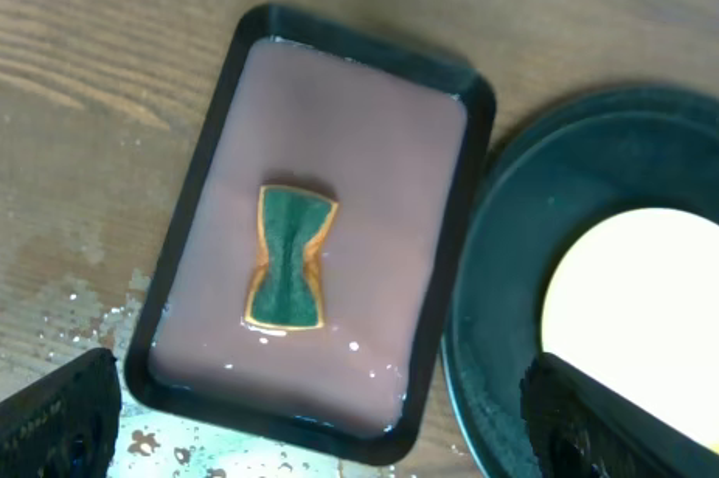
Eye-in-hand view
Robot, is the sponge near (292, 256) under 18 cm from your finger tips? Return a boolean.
false
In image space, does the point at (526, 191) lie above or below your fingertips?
above
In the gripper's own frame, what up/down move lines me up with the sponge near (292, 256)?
11.0 cm down
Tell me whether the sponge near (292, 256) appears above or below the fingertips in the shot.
above
